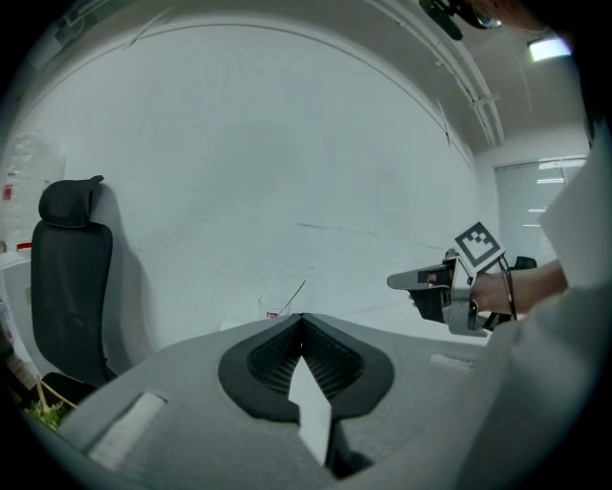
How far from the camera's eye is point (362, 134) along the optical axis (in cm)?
49.4

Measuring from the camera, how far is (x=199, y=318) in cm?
34.5

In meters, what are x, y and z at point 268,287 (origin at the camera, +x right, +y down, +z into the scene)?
(-0.112, 0.131, 0.409)

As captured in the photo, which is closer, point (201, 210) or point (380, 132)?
point (201, 210)

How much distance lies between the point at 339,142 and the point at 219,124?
1.352 feet

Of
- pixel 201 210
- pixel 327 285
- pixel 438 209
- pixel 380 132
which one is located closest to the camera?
pixel 201 210

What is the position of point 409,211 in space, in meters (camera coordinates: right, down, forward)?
(0.500, -0.152, 0.602)

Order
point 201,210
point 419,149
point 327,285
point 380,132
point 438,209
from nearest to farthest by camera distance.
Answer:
1. point 201,210
2. point 327,285
3. point 380,132
4. point 419,149
5. point 438,209

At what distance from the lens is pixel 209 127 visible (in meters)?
0.321

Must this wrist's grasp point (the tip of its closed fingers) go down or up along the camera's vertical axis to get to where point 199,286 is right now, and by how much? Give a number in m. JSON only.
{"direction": "down", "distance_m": 0.069}

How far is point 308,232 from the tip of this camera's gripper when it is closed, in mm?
343

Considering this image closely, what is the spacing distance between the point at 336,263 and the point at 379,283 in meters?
0.238

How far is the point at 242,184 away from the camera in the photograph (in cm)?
37.0

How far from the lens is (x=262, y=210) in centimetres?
39.3

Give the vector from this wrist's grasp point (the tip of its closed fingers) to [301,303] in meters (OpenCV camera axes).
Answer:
(-0.022, 0.143, 0.336)

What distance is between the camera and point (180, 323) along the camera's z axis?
324 mm

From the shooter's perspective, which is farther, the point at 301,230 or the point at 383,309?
the point at 383,309

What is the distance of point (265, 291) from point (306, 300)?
0.136 meters

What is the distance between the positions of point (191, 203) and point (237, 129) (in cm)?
26.1

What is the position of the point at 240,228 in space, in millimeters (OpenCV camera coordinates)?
(-180, -42, 377)

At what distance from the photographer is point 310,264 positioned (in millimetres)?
449

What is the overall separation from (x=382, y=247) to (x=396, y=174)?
13.70 inches

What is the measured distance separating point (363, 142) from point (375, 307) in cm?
69.5

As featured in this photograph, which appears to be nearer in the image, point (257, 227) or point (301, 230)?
point (257, 227)

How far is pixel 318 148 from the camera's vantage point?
43.7 centimetres

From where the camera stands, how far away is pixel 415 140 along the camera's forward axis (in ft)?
2.051

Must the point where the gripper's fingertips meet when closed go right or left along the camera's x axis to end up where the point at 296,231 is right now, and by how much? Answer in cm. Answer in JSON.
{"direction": "left", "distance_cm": 3.5}
